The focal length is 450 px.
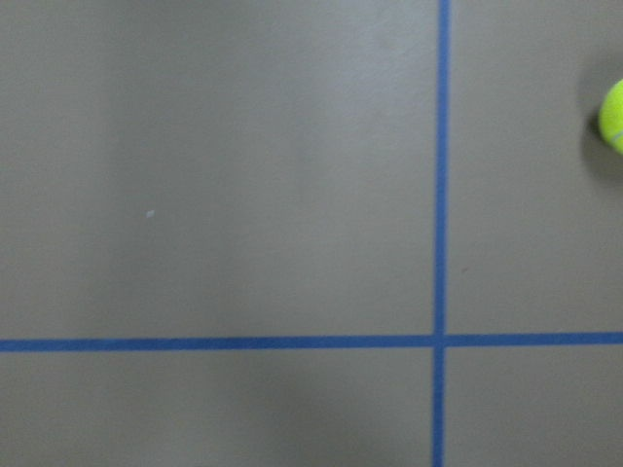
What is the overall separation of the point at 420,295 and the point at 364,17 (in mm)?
246

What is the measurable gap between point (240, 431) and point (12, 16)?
0.407 m

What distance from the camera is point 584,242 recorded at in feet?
1.249

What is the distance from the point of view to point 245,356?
369mm

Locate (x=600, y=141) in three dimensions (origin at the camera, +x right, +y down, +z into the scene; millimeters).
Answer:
(250, -78, 387)

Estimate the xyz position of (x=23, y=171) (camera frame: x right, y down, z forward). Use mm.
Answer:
(-243, -51, 378)

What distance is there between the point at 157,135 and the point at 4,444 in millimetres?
280

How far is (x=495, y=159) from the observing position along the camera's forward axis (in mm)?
385

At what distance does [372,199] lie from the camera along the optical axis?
1.251 feet

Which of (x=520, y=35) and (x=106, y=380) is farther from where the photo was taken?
(x=520, y=35)

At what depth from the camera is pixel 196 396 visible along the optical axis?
36.6 cm

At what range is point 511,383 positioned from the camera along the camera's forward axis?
0.371 meters

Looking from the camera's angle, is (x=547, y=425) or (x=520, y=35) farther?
(x=520, y=35)

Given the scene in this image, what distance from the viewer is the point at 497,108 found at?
1.275 ft

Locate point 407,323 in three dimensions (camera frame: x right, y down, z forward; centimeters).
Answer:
(8.0, 7.6, 37.3)

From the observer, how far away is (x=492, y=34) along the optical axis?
394 millimetres

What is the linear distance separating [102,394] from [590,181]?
0.446 metres

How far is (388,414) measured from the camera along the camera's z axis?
36.7 cm

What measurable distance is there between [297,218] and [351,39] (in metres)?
0.164

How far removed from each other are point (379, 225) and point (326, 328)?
97 millimetres
